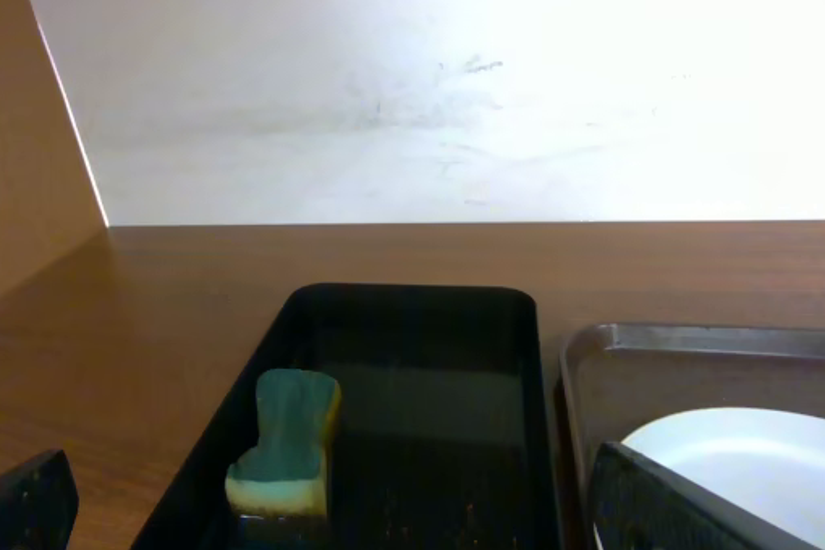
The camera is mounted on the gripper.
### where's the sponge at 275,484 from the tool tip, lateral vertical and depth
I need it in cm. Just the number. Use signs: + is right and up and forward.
(-3.2, -14.1, 13.2)

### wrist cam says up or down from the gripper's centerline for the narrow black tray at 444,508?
down

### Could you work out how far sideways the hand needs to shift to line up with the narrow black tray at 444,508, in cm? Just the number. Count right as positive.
5.9

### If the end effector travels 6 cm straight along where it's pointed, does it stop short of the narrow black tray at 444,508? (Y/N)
Y.

